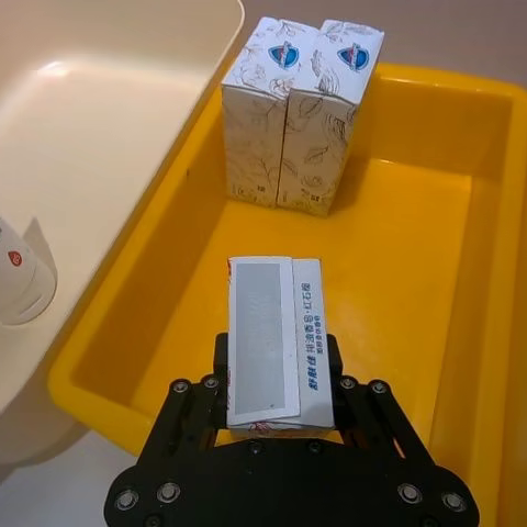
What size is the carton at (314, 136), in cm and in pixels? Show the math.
Actual span ≈ 11.1 cm
Endpoints: (293, 207), (349, 23)
Span in the image = √((349 - 293)² + (207 - 23)²) = 192 px
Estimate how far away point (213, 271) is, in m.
0.281
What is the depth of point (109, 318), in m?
0.202
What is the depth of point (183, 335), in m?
0.262
